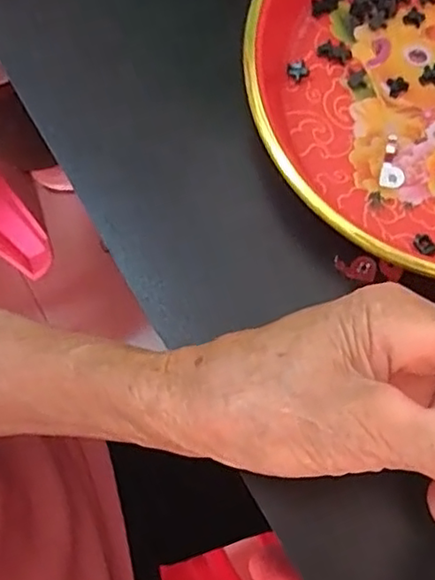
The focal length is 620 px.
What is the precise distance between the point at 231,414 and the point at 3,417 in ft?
0.417

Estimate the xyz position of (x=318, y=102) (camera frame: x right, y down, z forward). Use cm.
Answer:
(5.0, -8.9, 30.8)

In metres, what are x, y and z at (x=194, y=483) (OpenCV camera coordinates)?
(-0.019, 0.164, 0.512)

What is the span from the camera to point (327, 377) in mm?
180

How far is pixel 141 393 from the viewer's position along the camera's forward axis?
8.24 inches

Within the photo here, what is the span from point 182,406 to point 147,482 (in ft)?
1.105

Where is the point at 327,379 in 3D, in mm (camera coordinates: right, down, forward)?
(33, 27, 180)

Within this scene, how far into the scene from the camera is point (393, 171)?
0.290 meters

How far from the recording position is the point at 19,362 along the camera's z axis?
0.254 m

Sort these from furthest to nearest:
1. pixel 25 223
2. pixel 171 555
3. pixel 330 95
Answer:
1. pixel 25 223
2. pixel 171 555
3. pixel 330 95

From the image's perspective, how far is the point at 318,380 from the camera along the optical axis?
0.180m

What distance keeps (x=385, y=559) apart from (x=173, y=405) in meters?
0.147

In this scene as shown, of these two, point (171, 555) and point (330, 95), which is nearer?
point (330, 95)

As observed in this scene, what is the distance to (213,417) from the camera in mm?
188

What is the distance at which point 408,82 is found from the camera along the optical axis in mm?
305

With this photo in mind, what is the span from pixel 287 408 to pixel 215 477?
0.359 meters

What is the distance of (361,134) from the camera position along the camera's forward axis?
0.980 feet

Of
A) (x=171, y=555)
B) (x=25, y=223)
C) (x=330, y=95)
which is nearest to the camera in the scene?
(x=330, y=95)

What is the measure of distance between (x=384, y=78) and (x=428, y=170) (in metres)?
0.053

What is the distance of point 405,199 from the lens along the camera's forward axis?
28.5 cm

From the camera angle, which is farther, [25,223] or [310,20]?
[25,223]

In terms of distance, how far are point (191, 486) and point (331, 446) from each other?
0.362m
